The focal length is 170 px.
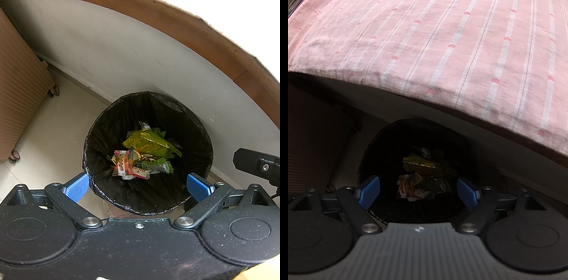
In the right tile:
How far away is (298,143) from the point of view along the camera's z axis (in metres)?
0.56

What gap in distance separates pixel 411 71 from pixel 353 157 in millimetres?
844

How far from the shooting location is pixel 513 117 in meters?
0.10

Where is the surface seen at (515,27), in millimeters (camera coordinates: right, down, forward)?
(82, -102, 116)

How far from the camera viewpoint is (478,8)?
0.423 feet

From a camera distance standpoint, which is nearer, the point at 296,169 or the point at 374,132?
the point at 296,169

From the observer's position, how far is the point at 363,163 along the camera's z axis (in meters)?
0.42

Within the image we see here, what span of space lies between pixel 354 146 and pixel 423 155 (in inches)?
22.48

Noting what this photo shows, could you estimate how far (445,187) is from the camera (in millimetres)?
447

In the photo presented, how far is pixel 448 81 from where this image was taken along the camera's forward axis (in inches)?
4.72

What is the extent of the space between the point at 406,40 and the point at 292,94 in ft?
1.91

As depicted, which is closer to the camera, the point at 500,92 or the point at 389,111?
the point at 500,92

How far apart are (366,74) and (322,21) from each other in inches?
8.08

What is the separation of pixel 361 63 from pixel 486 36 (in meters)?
0.12

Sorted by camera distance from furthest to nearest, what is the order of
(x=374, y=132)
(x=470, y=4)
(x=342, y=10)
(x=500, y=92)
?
(x=374, y=132)
(x=342, y=10)
(x=470, y=4)
(x=500, y=92)

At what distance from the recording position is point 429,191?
478mm

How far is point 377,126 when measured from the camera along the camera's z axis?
0.85 m

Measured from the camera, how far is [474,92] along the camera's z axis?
4.49 inches

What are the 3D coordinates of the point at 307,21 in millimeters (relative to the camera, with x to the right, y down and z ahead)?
(-227, -229, 203)

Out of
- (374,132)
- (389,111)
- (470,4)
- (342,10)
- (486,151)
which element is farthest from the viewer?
(374,132)

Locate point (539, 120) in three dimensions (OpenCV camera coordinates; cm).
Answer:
(7.8, -1.3, 10.0)

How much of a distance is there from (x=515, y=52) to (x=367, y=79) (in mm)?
131

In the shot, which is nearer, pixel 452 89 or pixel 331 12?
pixel 452 89
